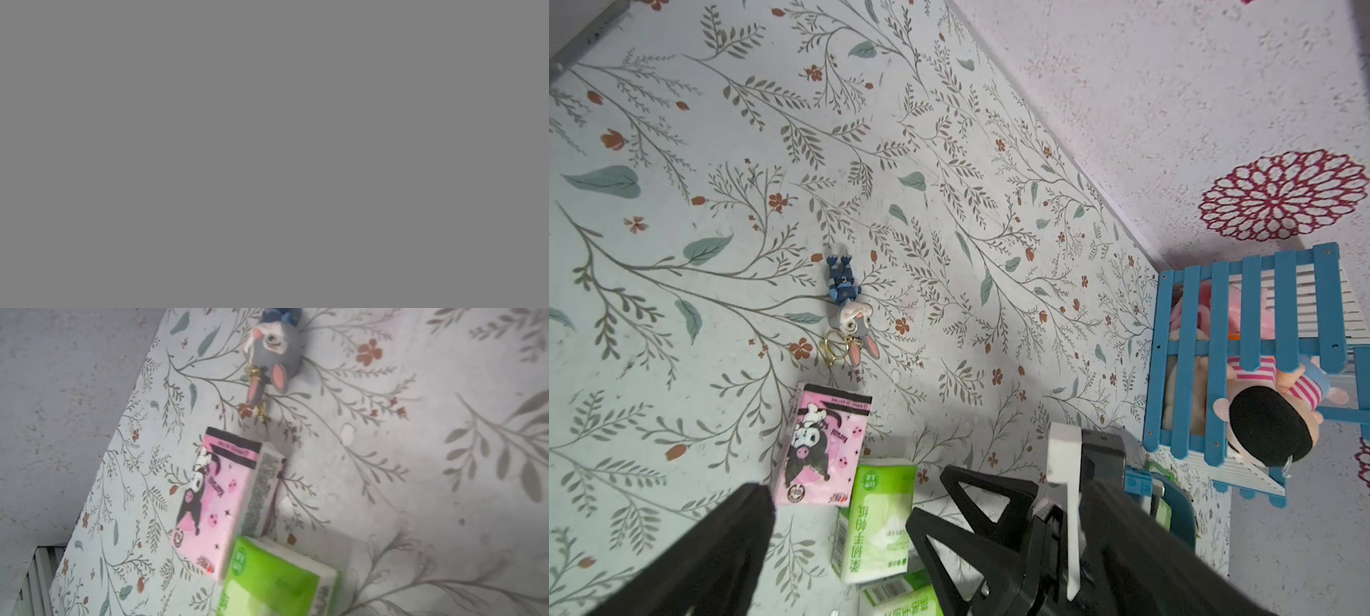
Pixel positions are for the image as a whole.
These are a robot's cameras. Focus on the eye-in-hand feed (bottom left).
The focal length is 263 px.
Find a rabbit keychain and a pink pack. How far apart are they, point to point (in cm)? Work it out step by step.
Rabbit keychain: at (274, 344), depth ≈ 14.4 cm
Pink pack: at (217, 503), depth ≈ 14.3 cm
Gap in the image plane ≈ 8.7 cm
Depth gap = 14.4 − 14.3 = 0.1 cm
Distance = √(gap in the image plane² + depth gap²) = √(8.7² + 0.1²) = 8.7 cm
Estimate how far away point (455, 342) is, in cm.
11.7
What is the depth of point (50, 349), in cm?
31.0
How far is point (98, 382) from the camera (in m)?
0.35
